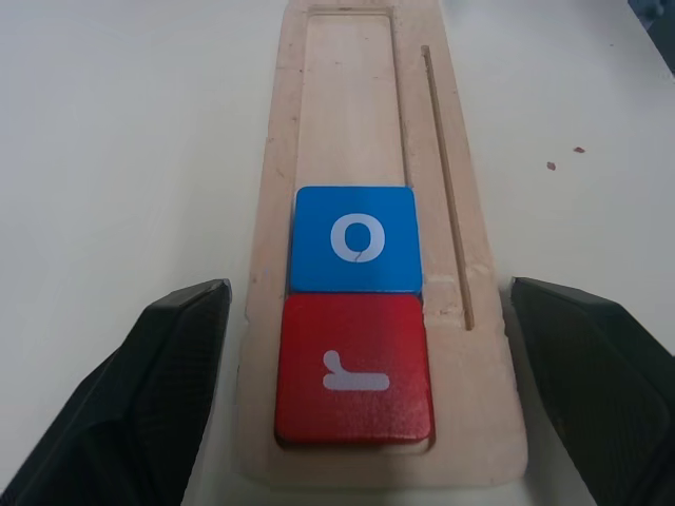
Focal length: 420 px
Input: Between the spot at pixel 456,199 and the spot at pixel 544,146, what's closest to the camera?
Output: the spot at pixel 456,199
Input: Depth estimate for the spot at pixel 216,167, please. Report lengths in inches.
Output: around 5.3 inches
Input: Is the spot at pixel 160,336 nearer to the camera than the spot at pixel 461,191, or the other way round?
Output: the spot at pixel 160,336
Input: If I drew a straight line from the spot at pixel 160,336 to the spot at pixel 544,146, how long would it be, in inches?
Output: around 5.2 inches
